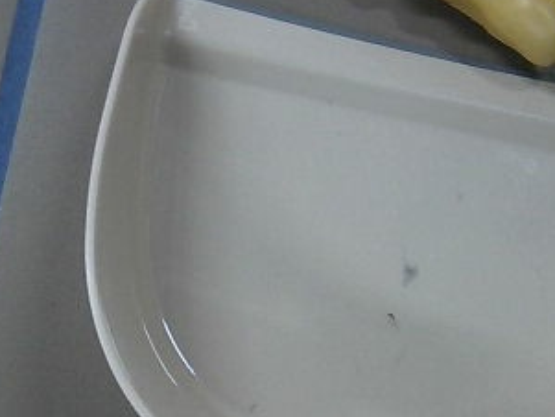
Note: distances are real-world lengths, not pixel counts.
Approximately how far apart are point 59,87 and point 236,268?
9.2 centimetres

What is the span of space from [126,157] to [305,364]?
0.094 metres

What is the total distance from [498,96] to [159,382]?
0.156 metres

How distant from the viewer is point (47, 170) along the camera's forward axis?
1.000ft

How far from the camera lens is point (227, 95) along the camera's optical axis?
313 millimetres

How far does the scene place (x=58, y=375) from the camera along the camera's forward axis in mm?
287

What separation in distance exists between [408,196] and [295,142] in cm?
4.4

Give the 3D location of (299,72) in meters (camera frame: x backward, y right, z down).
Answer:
(-0.314, 0.008, -0.048)

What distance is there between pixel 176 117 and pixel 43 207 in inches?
2.25

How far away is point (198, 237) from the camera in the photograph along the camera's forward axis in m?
0.300

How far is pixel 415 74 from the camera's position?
0.316 meters

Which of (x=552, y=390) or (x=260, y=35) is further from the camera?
(x=260, y=35)

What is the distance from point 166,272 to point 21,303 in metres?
0.052

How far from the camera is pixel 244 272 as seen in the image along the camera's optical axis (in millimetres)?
297

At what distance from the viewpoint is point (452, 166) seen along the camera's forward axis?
1.013 ft

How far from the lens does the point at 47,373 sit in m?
0.287

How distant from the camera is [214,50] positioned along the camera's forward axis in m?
0.313

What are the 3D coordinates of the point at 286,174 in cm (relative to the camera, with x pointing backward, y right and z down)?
(-30.6, 0.3, -1.2)

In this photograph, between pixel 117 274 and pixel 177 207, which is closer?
pixel 117 274

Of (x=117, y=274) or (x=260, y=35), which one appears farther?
(x=260, y=35)

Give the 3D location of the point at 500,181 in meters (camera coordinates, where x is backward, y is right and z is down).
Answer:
(-0.308, 0.078, -0.009)
